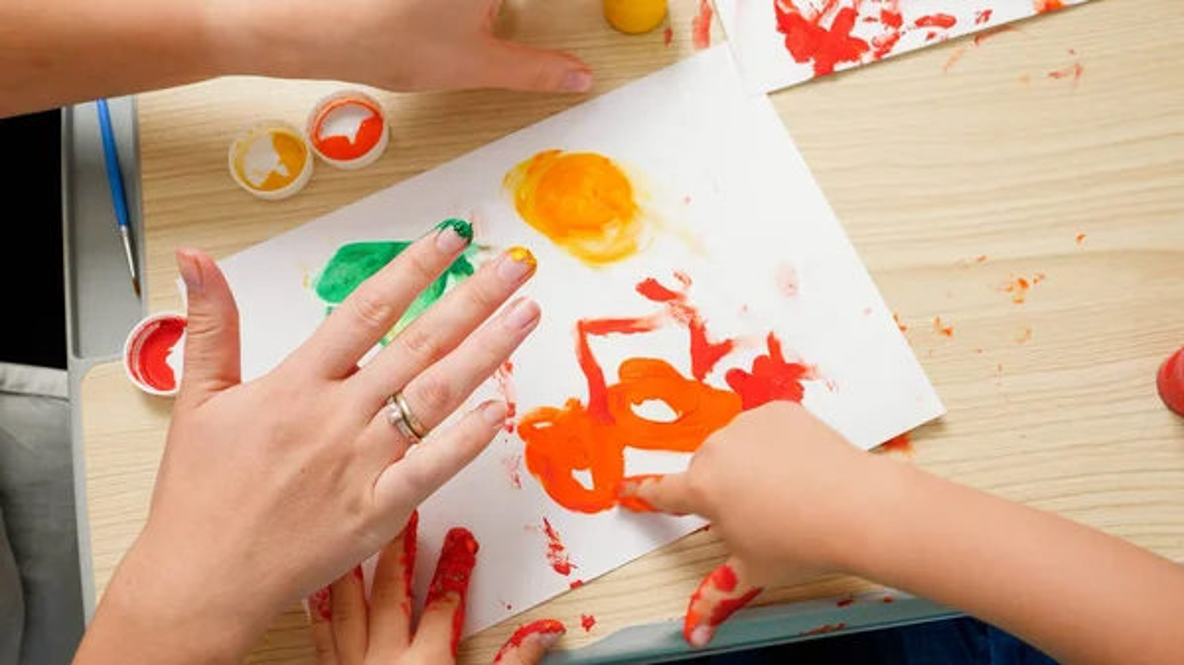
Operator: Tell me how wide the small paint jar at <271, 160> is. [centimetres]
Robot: Around 3.9 cm
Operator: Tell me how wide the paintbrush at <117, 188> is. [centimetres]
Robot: Around 0.6 cm
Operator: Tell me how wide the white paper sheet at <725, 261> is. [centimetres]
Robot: Around 21.0 cm
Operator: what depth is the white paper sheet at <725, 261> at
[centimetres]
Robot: Around 59.1 cm
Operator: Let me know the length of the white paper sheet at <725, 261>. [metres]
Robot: Around 0.300 m
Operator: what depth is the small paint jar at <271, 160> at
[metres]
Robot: Around 0.597 m
